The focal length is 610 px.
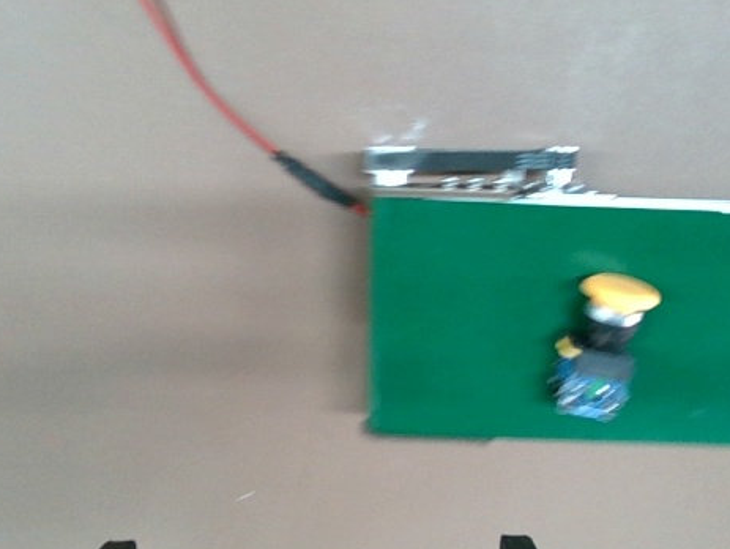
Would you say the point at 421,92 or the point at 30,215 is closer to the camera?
the point at 421,92

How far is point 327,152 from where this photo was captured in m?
0.406

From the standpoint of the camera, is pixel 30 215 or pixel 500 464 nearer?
pixel 30 215

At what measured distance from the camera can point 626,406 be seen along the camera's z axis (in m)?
0.366

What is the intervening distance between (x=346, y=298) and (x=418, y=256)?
9.5 centimetres

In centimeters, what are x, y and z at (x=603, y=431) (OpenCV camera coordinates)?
(14.7, 9.7, 37.0)

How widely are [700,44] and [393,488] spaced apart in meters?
0.369

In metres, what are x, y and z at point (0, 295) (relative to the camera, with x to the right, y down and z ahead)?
(-0.266, 0.016, 0.442)

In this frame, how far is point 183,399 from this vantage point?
1.506 feet

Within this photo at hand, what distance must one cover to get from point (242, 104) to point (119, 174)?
0.318 ft

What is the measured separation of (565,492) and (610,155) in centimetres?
25.7

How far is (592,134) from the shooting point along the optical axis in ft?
1.301

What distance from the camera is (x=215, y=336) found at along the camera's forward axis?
1.456 feet

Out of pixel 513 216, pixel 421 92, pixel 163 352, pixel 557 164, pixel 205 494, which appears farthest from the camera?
pixel 205 494

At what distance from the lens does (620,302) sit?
339 millimetres

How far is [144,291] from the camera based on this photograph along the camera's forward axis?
437 mm

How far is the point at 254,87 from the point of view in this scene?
0.398 m

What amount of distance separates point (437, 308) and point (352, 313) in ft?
0.298

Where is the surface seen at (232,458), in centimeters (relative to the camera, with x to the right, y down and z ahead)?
(-10.4, 14.5, 47.1)

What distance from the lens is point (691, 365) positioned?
1.177ft

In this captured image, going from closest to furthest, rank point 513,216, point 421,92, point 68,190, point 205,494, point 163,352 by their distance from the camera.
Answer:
point 513,216, point 421,92, point 68,190, point 163,352, point 205,494

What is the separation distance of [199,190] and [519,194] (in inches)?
8.28

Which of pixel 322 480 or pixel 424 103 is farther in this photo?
pixel 322 480
